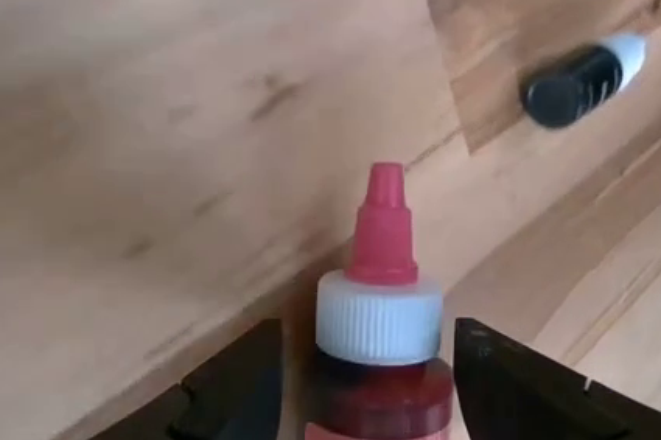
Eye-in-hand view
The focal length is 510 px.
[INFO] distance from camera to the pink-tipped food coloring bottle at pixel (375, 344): 10 cm
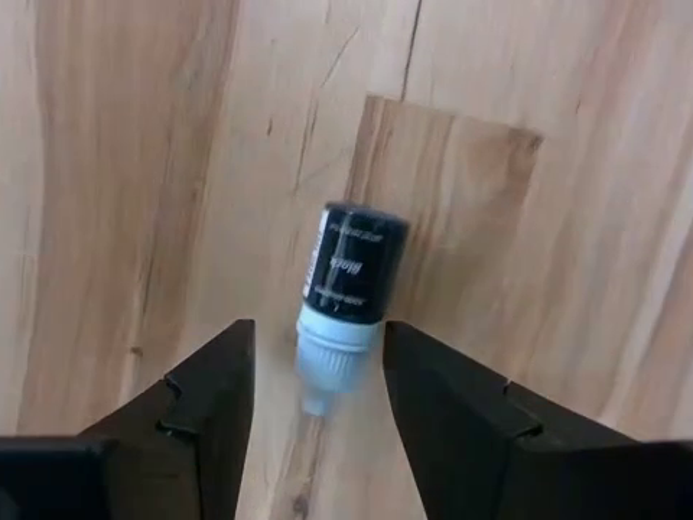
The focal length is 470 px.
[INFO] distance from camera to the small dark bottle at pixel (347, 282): 10 cm
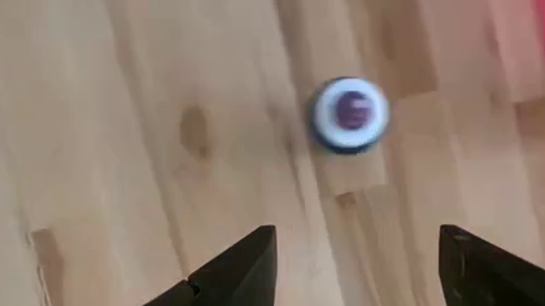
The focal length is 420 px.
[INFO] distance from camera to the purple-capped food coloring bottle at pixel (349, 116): 16 cm
